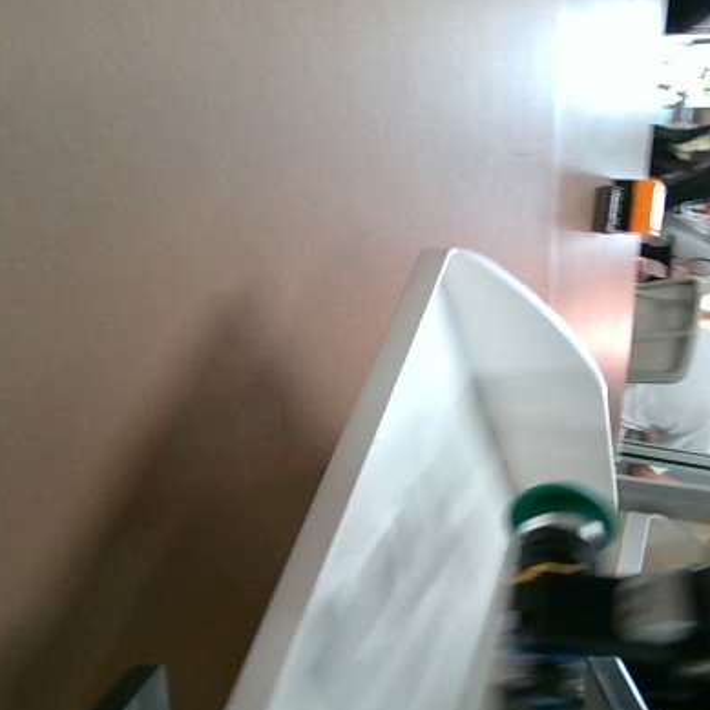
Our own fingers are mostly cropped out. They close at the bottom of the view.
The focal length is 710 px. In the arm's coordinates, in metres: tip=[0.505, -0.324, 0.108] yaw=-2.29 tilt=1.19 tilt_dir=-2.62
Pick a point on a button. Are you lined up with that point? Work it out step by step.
Button: pixel (559, 511)
Going straight down, the gripper lands at: (286, 648)
Offset right in the picture ≈ 0.125 m
Offset up in the picture ≈ -0.022 m (measured parallel to the ground, though from here the point appears above the landing spot)
Picture right, in the arm's axes = (cos(yaw), sin(yaw)) = (cos(-2.29), sin(-2.29)) = (-0.659, -0.752)
Picture up, in the arm's axes = (-sin(yaw), cos(yaw)) = (0.752, -0.659)
Move = offset right × picture right + offset up × picture up = 0.125 × (-0.659, -0.752) + (-0.022) × (0.752, -0.659) = (-0.099, -0.080) m
New position = tip + move = (0.505, -0.324) + (-0.099, -0.080) = (0.406, -0.404) m
Distance to move = √((-0.099)² + (-0.080)²) = 0.127 m
Lined up (within 0.02 m)? 0.127 ≥ 0.02, so no
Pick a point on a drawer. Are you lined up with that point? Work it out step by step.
Drawer: pixel (382, 566)
Going straight down, the gripper lands at: (286, 648)
Offset right in the picture ≈ 0.079 m
Offset up in the picture ≈ -0.031 m (measured parallel to the ground, though from here the point appears above the landing spot)
Picture right, in the arm's axes = (cos(yaw), sin(yaw)) = (cos(-2.29), sin(-2.29)) = (-0.659, -0.752)
Picture up, in the arm's axes = (-sin(yaw), cos(yaw)) = (0.752, -0.659)
Move = offset right × picture right + offset up × picture up = 0.079 × (-0.659, -0.752) + (-0.031) × (0.752, -0.659) = (-0.075, -0.039) m
New position = tip + move = (0.505, -0.324) + (-0.075, -0.039) = (0.430, -0.363) m
Distance to move = √((-0.075)² + (-0.039)²) = 0.085 m
Lined up (within 0.02 m)? 0.085 ≥ 0.02, so no
